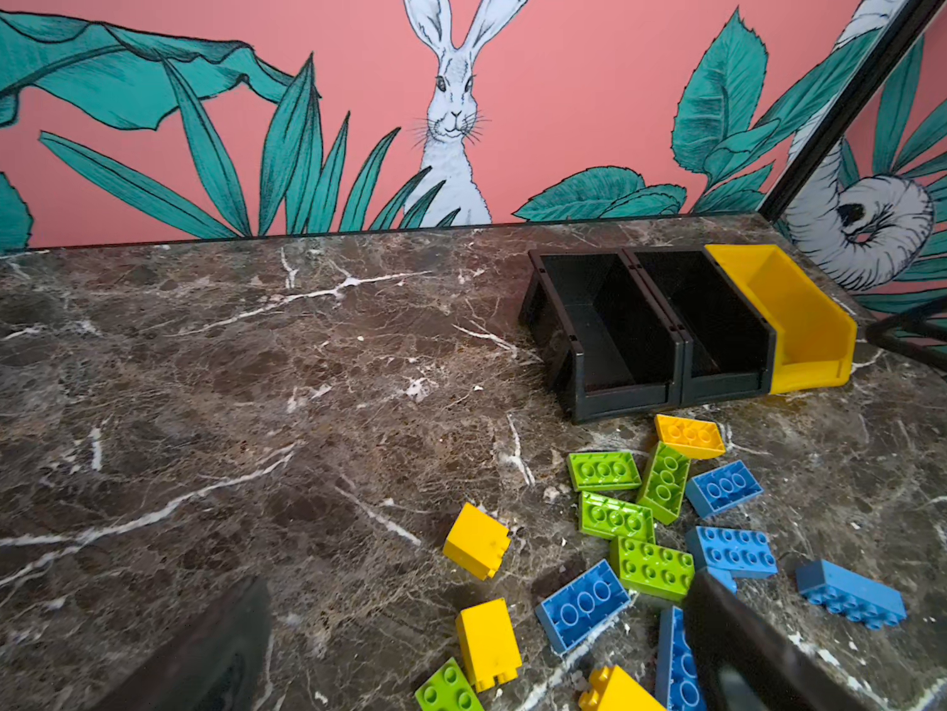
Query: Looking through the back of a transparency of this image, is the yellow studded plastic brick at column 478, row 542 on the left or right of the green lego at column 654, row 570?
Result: Right.
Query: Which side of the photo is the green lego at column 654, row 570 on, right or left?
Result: Right.
